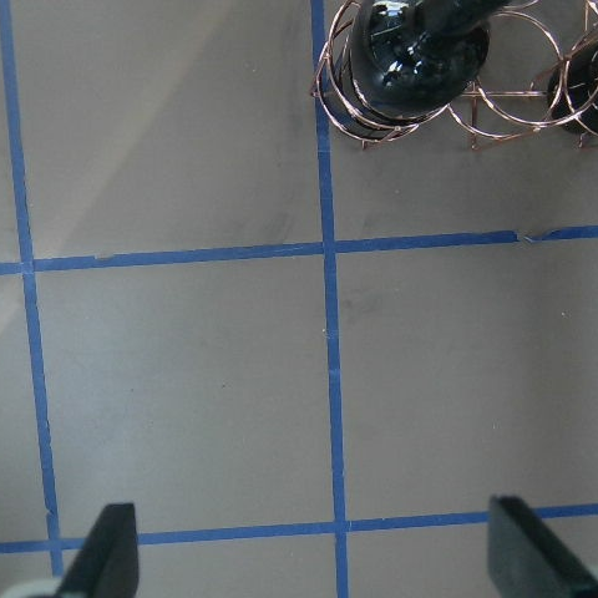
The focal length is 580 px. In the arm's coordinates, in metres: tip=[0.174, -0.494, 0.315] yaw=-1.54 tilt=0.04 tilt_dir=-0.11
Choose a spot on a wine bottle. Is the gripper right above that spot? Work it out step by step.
Wine bottle: at (416, 50)
Spot straight below the gripper: (279, 347)
Error right in the image: about 0.065 m
Error up in the image: about 0.171 m
Image right, in the arm's axes = (cos(yaw), sin(yaw)) = (cos(-1.54), sin(-1.54)) = (0.031, -1.000)
Image up, in the arm's axes = (-sin(yaw), cos(yaw)) = (1.000, 0.031)
Move = error right * image right + error up * image up = 0.065 * (0.031, -1.000) + 0.171 * (1.000, 0.031) = (0.173, -0.060) m
Goal = tip + move = (0.174, -0.494) + (0.173, -0.060) = (0.347, -0.554) m
Length of the move = sqrt(0.173^2 + (-0.060)^2) = 0.183 m
Lined up (within 0.02 m)? 0.183 >= 0.02, so no
